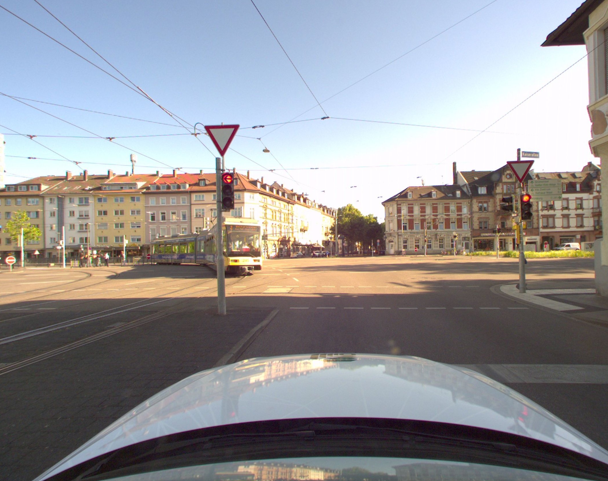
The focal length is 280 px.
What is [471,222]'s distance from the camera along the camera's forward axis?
2138 inches

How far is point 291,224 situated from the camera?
75.9 metres

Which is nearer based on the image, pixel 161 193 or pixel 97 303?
pixel 97 303

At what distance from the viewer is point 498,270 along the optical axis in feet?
51.9

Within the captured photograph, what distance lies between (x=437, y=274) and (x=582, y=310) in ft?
27.7

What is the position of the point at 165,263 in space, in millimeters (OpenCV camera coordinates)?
(-16060, 2663, 34502)

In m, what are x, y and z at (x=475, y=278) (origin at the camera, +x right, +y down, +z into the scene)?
(7.93, 1.74, 12.10)

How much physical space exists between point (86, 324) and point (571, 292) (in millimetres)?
12316

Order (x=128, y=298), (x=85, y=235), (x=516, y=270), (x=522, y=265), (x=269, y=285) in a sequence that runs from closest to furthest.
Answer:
(x=128, y=298) < (x=269, y=285) < (x=516, y=270) < (x=522, y=265) < (x=85, y=235)

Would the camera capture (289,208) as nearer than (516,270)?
No

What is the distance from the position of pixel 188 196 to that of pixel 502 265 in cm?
5786

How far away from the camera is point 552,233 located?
172 feet

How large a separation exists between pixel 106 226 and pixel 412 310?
234ft

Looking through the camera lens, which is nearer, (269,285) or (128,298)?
(128,298)

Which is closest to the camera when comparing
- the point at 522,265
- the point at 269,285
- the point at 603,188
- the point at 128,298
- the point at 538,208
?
the point at 603,188

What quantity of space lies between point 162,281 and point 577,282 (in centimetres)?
1788

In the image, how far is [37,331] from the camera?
224 inches

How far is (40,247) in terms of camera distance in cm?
6419

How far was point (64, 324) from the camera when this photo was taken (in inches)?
242

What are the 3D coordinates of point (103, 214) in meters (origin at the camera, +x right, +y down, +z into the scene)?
(-43.50, -5.60, 66.03)

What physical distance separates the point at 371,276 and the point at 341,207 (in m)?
57.7

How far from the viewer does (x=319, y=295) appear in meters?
8.75

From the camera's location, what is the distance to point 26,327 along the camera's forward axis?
5.89 metres
